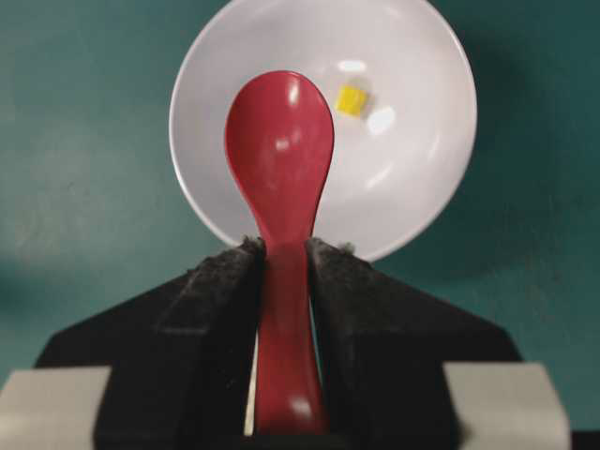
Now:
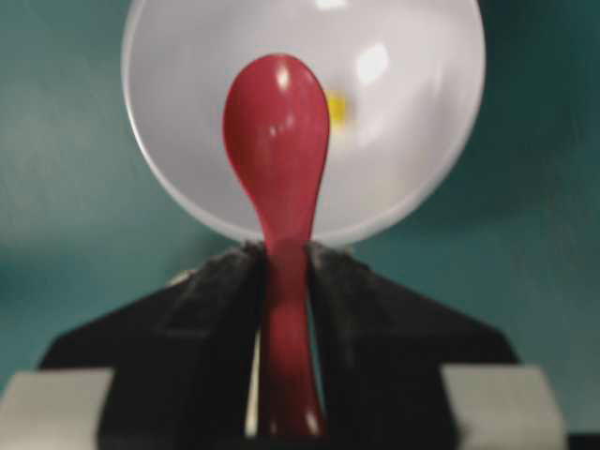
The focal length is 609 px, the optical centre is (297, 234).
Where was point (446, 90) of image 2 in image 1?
[444, 143]
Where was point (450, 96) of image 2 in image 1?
[447, 147]
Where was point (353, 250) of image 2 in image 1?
hidden
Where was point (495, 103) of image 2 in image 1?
[484, 167]
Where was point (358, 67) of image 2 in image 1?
[369, 124]
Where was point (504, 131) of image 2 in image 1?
[490, 192]
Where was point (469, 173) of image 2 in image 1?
[457, 225]
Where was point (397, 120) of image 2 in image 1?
[399, 169]
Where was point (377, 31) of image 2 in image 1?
[388, 95]
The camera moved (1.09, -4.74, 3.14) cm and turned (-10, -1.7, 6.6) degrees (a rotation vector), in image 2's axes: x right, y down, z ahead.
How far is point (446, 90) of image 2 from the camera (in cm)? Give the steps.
Match in image 1: (444, 143)
Lens distortion: small
Without the rotation = (444, 143) rotated by (10, 1.7, -6.6) degrees = (452, 11)
Parallax in y = 11 - 90 = -79 px
Pixels from centre = 11 - 234 = -223 px
Depth = (focal length * move down - pixels from centre * move ahead) / parallax = (609 * (-4.74) - (-223) * 3.14) / (-79) = (-2886.66 - (-700.22)) / (-79) = -2186.44 / (-79) = 27.7 cm
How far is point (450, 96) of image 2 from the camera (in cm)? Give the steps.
Match in image 1: (447, 147)
Lens distortion: small
Without the rotation = (447, 147) rotated by (10, 1.7, -6.6) degrees = (456, 15)
Parallax in y = 15 - 96 = -81 px
Pixels from centre = 15 - 234 = -219 px
Depth = (focal length * move down - pixels from centre * move ahead) / parallax = (609 * (-4.74) - (-219) * 3.14) / (-81) = (-2886.66 - (-687.66)) / (-81) = -2199 / (-81) = 27.1 cm
